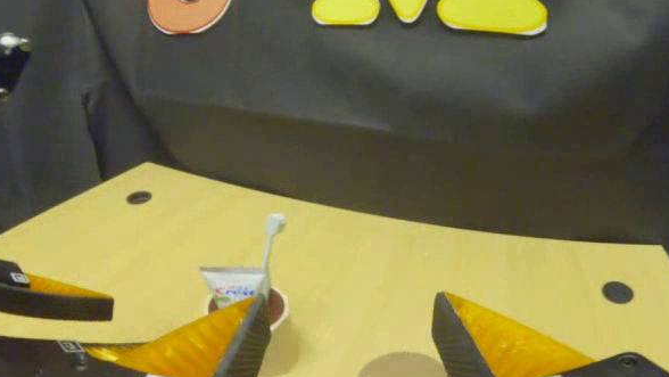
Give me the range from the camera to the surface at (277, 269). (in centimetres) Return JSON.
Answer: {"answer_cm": 53.2}
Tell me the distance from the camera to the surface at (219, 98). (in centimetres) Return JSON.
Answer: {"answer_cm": 70.0}
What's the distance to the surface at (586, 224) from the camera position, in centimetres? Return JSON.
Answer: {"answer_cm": 49.5}
